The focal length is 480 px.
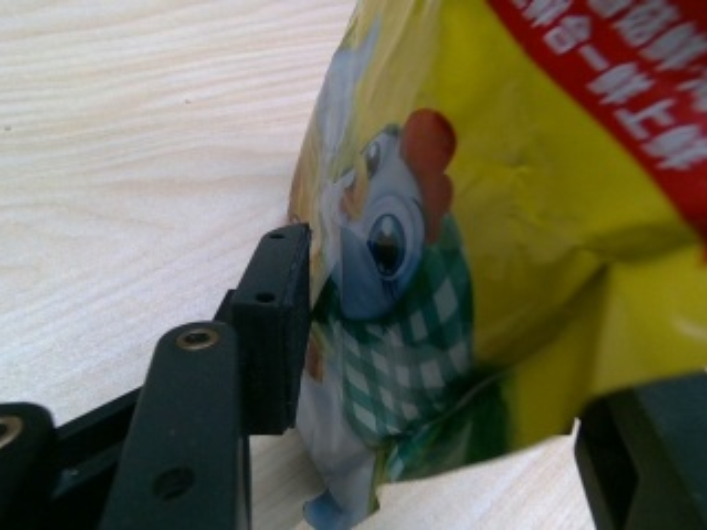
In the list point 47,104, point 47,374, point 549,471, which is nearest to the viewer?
point 47,374

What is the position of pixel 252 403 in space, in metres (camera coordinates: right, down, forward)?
(-0.017, 0.024, 0.082)

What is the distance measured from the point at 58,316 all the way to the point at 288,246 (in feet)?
0.258

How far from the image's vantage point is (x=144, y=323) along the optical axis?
13.9 cm

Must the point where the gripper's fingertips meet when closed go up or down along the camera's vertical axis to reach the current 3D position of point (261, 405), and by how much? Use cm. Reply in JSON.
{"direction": "down", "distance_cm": 2.2}

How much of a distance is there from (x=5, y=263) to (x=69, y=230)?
0.019 metres

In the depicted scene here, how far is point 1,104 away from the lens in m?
0.167

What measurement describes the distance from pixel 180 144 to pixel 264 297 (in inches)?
4.95

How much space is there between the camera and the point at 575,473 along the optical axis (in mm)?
156

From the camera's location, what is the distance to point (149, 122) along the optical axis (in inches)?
7.30

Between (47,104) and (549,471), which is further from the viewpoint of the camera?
(47,104)

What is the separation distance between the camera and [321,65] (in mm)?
248

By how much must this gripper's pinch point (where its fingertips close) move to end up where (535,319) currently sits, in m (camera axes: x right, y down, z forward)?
(0.009, 0.004, -0.059)

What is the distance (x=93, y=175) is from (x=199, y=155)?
0.124ft

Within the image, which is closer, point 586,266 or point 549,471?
point 586,266

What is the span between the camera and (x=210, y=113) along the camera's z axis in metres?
0.199

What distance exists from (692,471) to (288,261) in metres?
0.067

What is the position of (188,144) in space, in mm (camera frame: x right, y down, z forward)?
(-63, -46, 186)

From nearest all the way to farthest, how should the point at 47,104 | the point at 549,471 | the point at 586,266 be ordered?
the point at 586,266 < the point at 549,471 < the point at 47,104

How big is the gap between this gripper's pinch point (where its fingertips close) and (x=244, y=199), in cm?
8.9

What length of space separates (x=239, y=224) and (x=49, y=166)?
6.4 cm

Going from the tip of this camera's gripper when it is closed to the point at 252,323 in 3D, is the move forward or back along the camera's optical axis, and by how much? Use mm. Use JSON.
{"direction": "back", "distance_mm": 33}

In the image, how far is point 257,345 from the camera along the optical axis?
79 mm

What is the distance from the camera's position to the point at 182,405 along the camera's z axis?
60 millimetres

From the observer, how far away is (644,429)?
0.188 feet

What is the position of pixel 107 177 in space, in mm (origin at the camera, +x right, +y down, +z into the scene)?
(-84, -30, 164)
